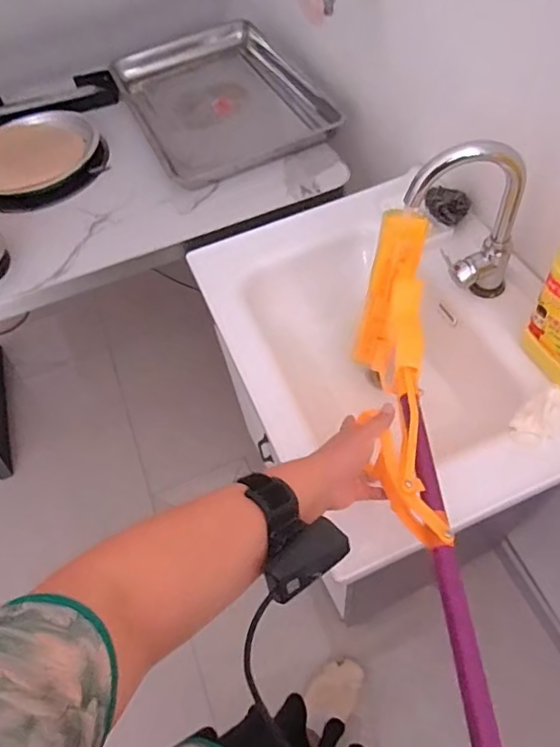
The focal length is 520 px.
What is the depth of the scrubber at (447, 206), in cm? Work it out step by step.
Edges: (426, 195), (467, 214)
Real size: about 7.7 cm
Size in pixels = sqrt((467 - 426)^2 + (214 - 195)^2) = 45 px
Depth = focal length * real size / size in pixels = 520 * 7.7 / 45 = 89.0 cm
